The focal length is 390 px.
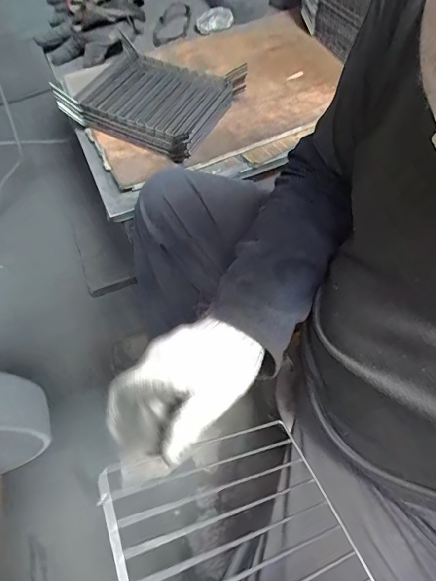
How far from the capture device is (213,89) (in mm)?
744

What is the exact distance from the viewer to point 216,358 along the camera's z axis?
335 millimetres

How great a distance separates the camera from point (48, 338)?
1.40 m

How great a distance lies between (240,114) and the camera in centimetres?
77.3

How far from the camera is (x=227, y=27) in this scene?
94.4cm

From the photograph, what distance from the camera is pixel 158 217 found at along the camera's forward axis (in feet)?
2.06

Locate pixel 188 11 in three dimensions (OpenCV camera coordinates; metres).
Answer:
(-0.075, -0.703, 0.960)

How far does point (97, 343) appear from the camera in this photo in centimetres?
153.9

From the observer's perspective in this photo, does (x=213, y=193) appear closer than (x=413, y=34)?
No

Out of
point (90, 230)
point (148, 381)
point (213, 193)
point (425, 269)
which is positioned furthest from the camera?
point (90, 230)

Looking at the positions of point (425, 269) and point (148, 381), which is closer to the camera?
point (425, 269)

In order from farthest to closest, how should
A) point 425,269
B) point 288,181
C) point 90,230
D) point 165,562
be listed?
point 90,230
point 165,562
point 288,181
point 425,269

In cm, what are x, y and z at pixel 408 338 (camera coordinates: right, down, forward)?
(14.5, 3.7, 29.7)

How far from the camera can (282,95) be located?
2.642 ft

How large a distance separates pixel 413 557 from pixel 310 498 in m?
0.13

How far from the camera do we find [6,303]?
4.121 ft

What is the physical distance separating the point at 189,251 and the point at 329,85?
496mm

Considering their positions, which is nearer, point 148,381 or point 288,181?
point 148,381

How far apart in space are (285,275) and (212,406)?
0.479 ft

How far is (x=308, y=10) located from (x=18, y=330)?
126.7cm

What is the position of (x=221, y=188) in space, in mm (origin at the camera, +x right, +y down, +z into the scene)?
(6, -170, 641)

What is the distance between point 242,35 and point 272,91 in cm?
24.5

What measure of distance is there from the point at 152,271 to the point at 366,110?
45.3 cm
